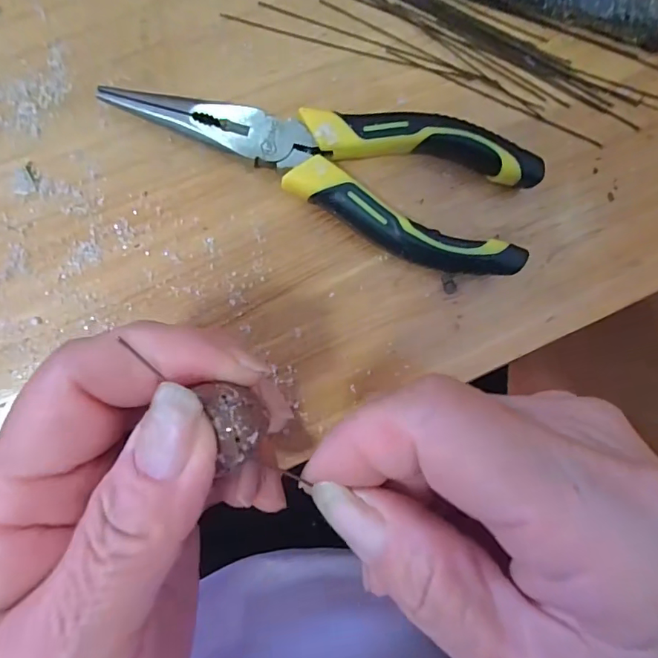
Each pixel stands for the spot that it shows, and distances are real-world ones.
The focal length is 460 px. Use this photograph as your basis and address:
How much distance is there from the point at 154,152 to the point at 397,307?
0.109 meters

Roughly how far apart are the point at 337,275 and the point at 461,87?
0.307 feet

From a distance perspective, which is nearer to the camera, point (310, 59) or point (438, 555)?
point (438, 555)

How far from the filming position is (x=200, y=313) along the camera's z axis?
0.174 meters

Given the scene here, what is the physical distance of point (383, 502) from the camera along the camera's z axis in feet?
0.357

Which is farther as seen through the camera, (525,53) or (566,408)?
(525,53)

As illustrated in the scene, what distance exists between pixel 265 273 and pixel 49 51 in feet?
0.351

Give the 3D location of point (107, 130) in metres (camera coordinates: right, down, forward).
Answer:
(-0.080, -0.071, 0.167)

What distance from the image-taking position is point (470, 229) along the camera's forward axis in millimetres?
192

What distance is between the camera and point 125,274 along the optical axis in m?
0.169

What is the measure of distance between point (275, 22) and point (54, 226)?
11.2 centimetres

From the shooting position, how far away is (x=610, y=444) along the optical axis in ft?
0.304

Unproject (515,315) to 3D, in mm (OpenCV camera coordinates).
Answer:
(79, -6, 197)

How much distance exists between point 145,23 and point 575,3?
6.56 inches

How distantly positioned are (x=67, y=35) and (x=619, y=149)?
22.4cm

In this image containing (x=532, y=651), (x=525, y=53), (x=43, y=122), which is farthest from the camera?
(x=525, y=53)

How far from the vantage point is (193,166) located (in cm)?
17.2

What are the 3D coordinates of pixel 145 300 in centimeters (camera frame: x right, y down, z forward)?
(-6.7, -1.0, 17.0)

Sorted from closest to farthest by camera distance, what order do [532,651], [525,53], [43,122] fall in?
1. [532,651]
2. [43,122]
3. [525,53]

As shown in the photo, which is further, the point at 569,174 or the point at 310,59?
the point at 569,174

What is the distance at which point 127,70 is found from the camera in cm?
16.7

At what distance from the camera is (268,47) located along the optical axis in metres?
0.176

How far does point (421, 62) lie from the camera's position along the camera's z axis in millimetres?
188
